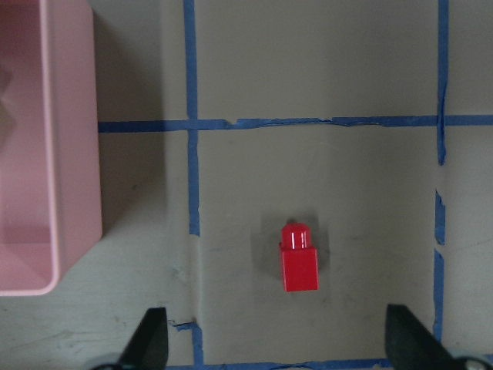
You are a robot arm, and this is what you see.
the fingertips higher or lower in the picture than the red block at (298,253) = lower
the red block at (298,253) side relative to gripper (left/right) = right
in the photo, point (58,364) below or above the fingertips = below
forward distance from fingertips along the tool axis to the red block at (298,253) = 15.4 cm
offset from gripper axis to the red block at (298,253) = right 3.2 cm, down 2.0 cm
